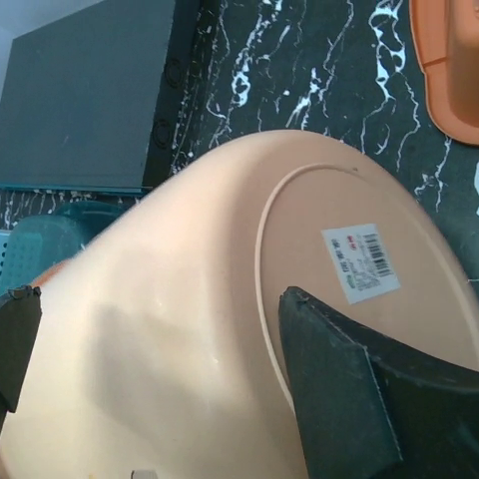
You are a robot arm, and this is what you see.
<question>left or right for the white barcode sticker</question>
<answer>Right.</answer>
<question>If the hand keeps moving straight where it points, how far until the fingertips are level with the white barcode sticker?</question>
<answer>Approximately 3.9 cm.</answer>
